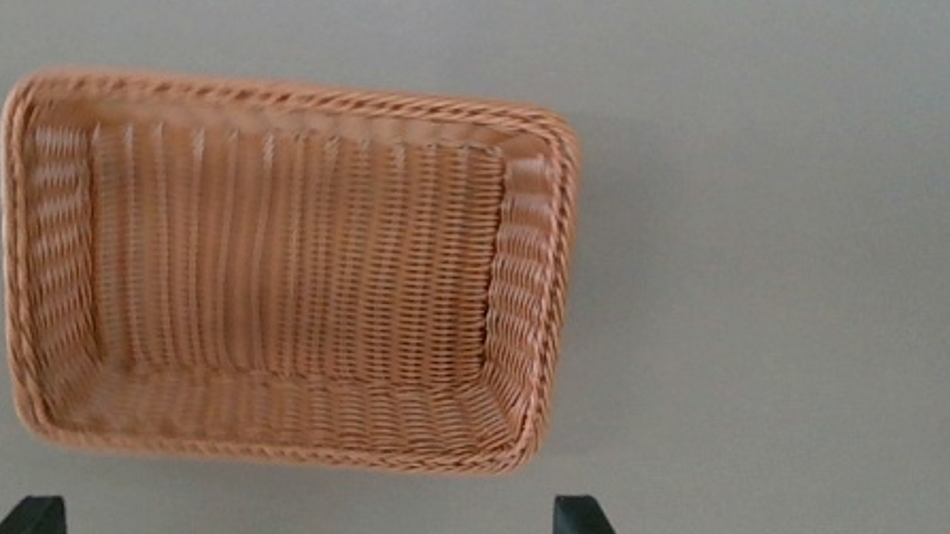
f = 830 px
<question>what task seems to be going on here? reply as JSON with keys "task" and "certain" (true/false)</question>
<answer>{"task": "gripper positioned over a wicker basket, possibly to pick it up or place something in it", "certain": false}</answer>
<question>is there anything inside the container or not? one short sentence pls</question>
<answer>No, it's empty.</answer>
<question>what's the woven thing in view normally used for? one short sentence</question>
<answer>It's normally used for holding or carrying items.</answer>
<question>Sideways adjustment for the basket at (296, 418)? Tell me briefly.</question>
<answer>About 3.5 centimetres left, I think.</answer>
